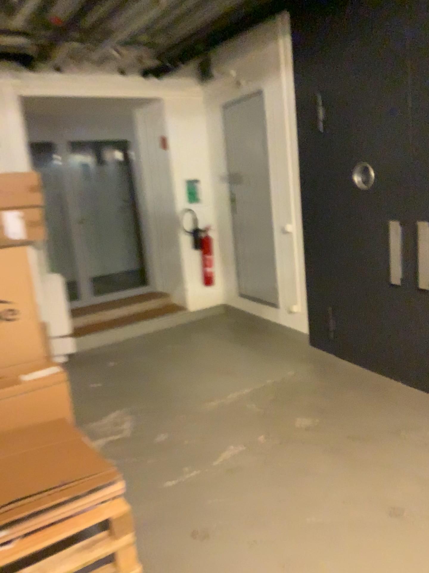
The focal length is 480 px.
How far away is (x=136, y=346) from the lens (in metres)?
4.98

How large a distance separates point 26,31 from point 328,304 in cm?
349

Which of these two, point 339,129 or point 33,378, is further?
point 339,129

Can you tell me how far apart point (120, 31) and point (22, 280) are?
236cm

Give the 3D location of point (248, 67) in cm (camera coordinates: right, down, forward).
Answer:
(34, -210, 472)

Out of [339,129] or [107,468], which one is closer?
[107,468]

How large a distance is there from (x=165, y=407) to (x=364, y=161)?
2.37 meters

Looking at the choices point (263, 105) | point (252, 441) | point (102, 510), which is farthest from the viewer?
point (263, 105)

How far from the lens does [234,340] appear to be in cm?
494

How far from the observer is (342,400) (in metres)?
3.43

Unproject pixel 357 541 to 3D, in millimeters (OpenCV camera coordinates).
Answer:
(630, 1142, 2092)

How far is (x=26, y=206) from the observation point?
125 inches

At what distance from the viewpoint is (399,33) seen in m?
3.14

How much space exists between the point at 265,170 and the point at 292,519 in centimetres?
341

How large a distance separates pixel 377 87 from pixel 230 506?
2.88 metres

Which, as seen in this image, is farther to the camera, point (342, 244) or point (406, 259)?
point (342, 244)

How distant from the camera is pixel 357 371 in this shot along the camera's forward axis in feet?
12.9

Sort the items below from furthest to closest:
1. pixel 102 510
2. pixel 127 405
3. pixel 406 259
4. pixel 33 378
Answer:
pixel 127 405, pixel 406 259, pixel 33 378, pixel 102 510

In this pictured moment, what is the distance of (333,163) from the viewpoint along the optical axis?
3938 millimetres

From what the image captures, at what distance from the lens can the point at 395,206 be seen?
339 centimetres

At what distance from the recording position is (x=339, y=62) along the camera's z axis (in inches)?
145

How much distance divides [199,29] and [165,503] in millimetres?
3609

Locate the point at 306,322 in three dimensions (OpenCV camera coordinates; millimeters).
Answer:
(903, 410, 4660)
